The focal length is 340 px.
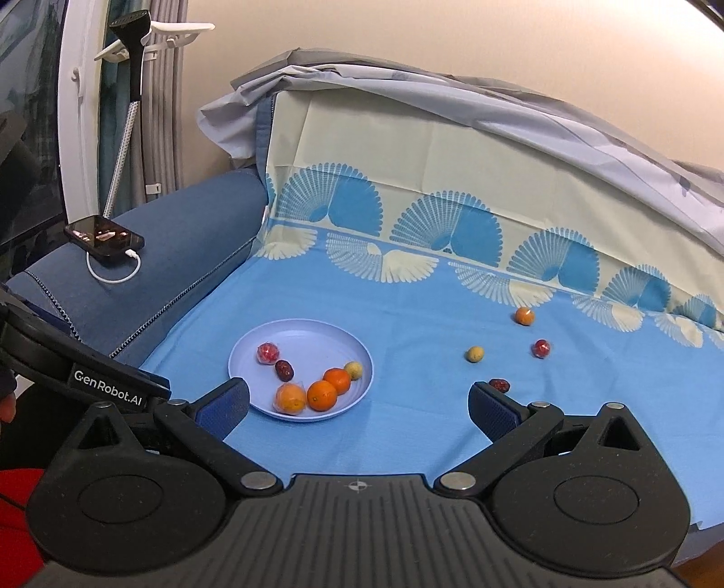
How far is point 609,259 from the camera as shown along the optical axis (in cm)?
71.5

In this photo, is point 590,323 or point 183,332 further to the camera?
point 590,323

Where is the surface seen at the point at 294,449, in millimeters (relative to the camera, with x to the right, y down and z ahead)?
(-75, 167, 357)

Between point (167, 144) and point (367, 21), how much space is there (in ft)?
2.487

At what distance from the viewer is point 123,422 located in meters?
0.070

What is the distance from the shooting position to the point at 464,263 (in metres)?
0.793

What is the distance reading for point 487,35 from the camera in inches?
26.11

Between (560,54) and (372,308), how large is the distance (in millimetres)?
900

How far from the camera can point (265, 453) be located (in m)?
0.347

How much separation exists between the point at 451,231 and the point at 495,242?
11.4 cm

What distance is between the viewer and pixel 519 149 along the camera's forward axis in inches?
26.76

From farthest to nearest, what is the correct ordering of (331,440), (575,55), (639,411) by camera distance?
(575,55), (639,411), (331,440)

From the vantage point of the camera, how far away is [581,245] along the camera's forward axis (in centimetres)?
72.4

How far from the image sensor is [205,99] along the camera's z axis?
0.921 metres

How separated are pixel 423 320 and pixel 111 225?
0.563 metres

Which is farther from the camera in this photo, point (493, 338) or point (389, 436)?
point (493, 338)

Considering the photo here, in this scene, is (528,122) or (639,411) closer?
(639,411)

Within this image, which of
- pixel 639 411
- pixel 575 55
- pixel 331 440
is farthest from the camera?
pixel 575 55

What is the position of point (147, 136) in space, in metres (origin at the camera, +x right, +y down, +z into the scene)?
(-0.629, -0.495, 0.767)

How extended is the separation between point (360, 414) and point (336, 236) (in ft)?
1.675

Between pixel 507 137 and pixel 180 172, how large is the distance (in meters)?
1.078

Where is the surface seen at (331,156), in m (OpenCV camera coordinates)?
(-0.070, -0.355, 0.764)

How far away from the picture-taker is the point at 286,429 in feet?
1.241
